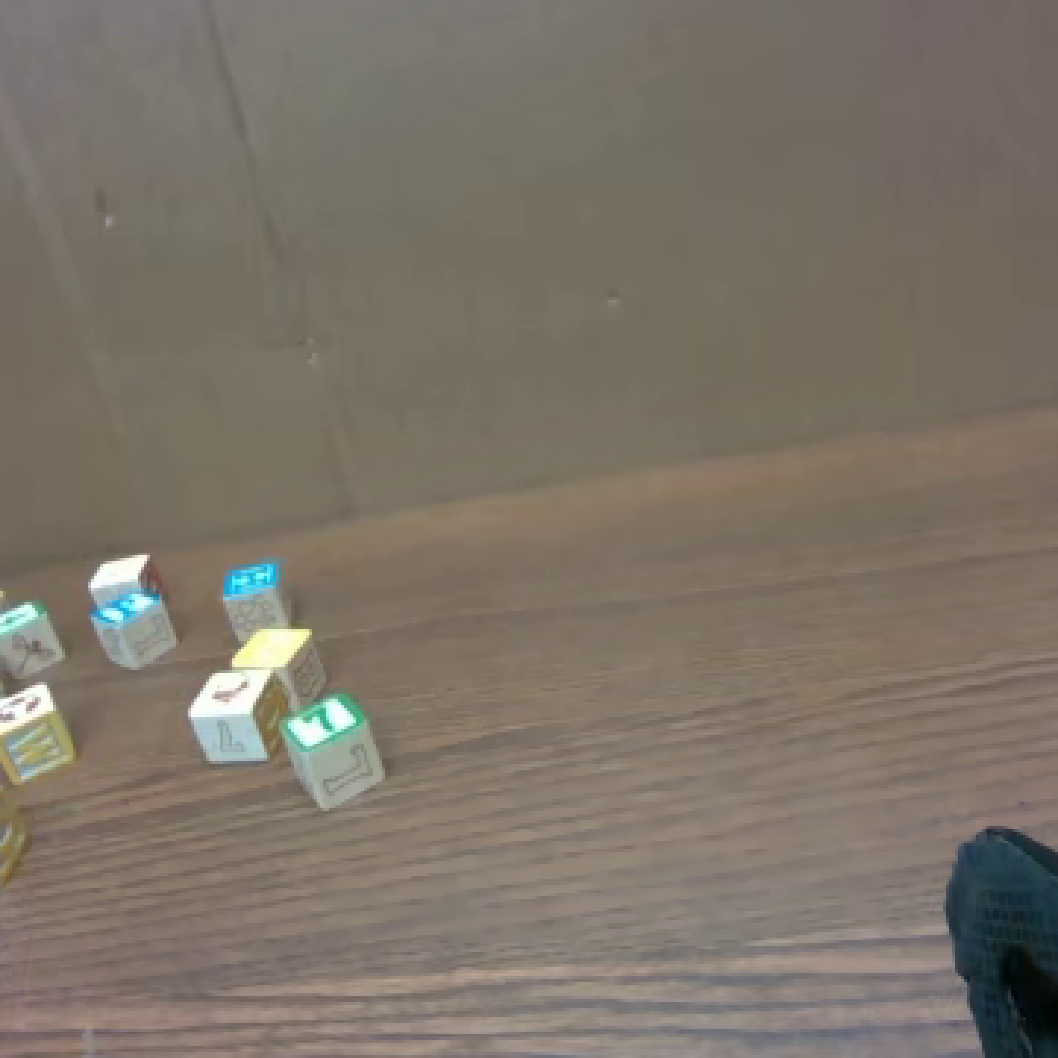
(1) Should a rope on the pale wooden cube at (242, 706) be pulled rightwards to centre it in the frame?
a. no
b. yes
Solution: b
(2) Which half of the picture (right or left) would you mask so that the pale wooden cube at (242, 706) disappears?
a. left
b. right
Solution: a
